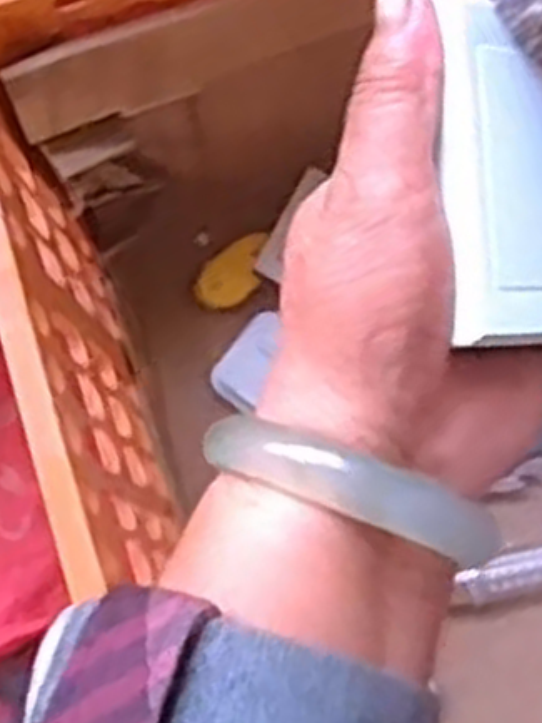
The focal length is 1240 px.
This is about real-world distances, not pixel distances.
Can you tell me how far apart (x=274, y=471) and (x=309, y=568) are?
0.023 meters

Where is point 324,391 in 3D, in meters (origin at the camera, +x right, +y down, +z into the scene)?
(0.012, 0.007, 0.290)

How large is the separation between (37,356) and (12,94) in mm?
152

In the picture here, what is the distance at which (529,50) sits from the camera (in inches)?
11.72

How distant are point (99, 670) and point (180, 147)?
0.522 m

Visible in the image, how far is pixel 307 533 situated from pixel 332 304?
0.051m

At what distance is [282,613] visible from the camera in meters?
0.280

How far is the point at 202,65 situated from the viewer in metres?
0.655

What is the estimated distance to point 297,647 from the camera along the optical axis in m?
0.277

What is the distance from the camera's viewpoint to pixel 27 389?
21.82 inches

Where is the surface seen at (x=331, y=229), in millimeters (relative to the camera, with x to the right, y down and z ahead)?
(14, -30, 285)

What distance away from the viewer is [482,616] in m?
0.771

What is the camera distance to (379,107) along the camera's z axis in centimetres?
28.6

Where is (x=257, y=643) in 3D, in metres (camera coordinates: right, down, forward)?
(-0.002, 0.059, 0.276)

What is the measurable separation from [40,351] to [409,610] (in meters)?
0.300

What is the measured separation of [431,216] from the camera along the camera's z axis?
0.282 meters

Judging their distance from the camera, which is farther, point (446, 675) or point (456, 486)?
point (446, 675)

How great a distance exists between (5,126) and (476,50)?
0.396 m

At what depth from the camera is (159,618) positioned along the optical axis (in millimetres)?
281
